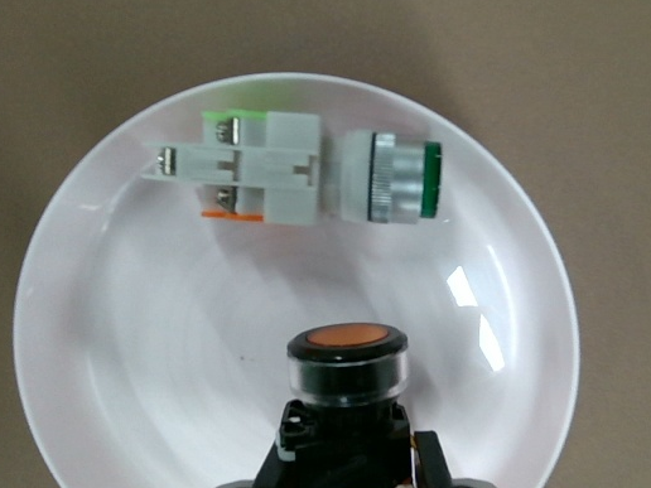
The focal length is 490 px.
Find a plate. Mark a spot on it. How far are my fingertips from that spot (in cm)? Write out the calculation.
Where the fingertips would meet: at (358, 455), depth ≈ 16.4 cm
Plate: at (158, 313), depth ≈ 17.3 cm
Ahead = object depth - fingertip depth = 17.3 - 16.4 = 0.9 cm
Right of the fingertips ≈ -7.2 cm
Down from the fingertips ≈ -4.7 cm
Total distance = √(ahead² + right² + down²) = √(0.9² + (-7.2)² + (-4.7)²) = 8.6 cm
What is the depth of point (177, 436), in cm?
18.1
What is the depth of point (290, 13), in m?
0.158
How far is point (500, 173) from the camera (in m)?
0.149
